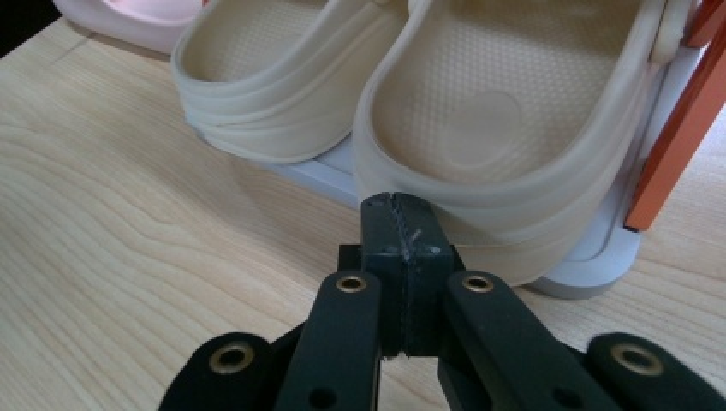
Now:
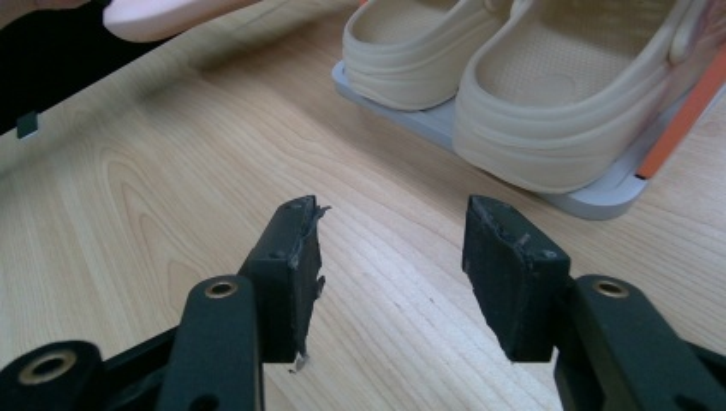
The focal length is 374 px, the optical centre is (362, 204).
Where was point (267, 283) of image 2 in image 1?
on the gripper
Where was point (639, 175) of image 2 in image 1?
[630, 227]
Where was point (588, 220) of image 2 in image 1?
[571, 300]
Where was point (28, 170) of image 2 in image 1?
out of view
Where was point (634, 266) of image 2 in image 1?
hidden
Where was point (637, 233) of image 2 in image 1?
[643, 313]
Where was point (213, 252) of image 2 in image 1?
out of view
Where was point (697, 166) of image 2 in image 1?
[688, 189]
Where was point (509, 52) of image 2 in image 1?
[417, 68]
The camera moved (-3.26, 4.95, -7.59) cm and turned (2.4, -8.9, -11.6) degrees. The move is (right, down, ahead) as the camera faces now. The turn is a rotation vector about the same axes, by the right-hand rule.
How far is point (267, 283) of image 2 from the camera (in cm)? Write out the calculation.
In image 1: it moves with the camera, so can't triangulate
Estimated depth ≈ 7.3 cm
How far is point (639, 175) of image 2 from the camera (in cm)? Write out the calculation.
In image 1: (630, 227)
Lens distortion: small
Without the rotation = (630, 227) rotated by (-2.4, 8.9, 11.6) degrees = (718, 315)
Parallax in y = 315 - 175 = 140 px
Pixels from centre = 315 - 204 = 111 px
Depth = (focal length × move down - pixels from centre × move ahead) / parallax = (374 × 4.95 - 111 × (-7.59)) / 140 = (1851.3 - (-842.49)) / 140 = 2693.79 / 140 = 19.2 cm
